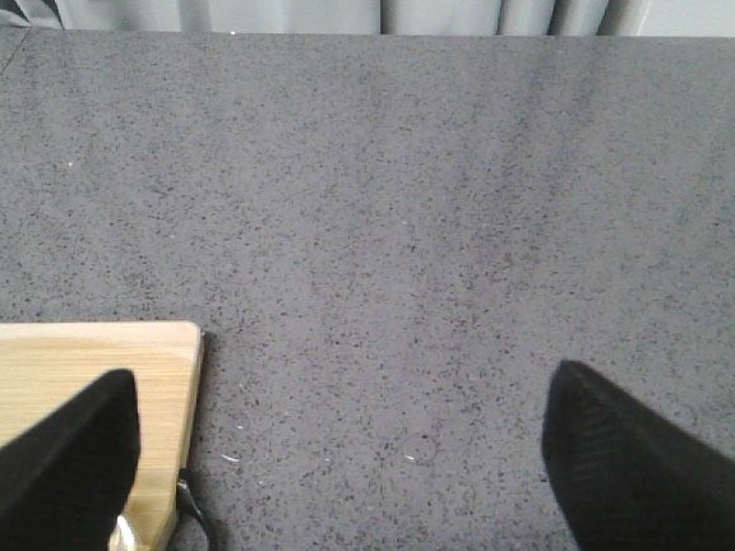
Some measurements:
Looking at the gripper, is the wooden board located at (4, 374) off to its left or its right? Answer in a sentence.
From the hand's current position, the wooden board is to the left.
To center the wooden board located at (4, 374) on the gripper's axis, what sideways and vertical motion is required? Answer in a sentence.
The sideways and vertical offset from the gripper's axis to the wooden board located at (4, 374) is 0.174 metres to the left and 0.106 metres down.
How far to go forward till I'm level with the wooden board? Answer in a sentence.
Only counting the approach direction, the wooden board is forward of the fingertip plane by 0.181 metres.
